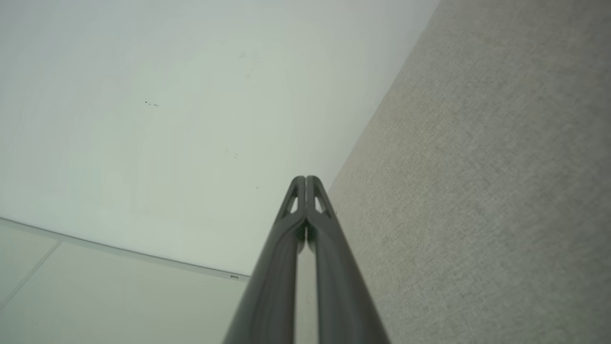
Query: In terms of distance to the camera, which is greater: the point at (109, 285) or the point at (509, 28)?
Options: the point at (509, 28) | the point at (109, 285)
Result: the point at (109, 285)
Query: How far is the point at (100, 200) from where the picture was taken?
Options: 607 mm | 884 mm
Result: 884 mm
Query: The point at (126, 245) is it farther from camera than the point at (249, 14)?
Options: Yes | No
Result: Yes
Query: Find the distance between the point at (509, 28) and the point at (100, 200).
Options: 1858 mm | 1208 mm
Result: 1208 mm
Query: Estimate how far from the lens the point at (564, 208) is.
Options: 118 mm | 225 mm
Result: 118 mm
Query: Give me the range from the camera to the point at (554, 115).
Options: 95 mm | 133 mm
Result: 133 mm
